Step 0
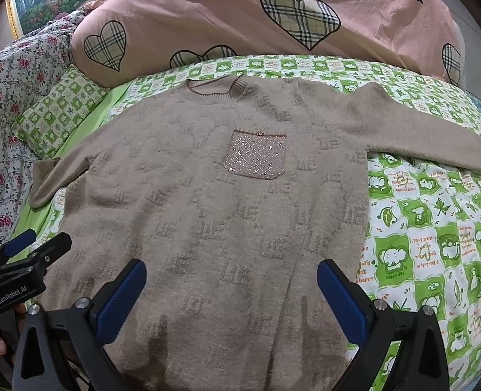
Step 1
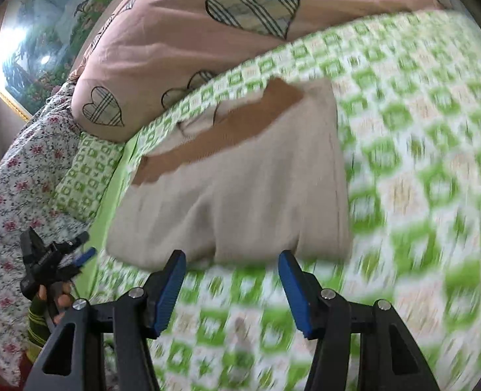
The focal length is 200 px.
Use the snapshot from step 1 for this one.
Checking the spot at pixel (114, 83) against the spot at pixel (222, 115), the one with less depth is the spot at pixel (222, 115).
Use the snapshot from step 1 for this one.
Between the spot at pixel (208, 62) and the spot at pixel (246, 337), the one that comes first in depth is the spot at pixel (246, 337).
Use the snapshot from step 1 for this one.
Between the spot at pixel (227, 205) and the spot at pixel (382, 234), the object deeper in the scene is the spot at pixel (227, 205).
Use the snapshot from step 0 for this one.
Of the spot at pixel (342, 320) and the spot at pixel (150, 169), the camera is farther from the spot at pixel (150, 169).
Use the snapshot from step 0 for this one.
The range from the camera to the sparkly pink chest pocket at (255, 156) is 26.2 centimetres.
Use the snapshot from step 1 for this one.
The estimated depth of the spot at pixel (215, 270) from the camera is 22.0 centimetres.
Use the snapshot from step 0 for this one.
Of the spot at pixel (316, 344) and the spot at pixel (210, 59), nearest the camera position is the spot at pixel (316, 344).
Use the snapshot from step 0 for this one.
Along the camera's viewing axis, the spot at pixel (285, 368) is 11.2 centimetres out.
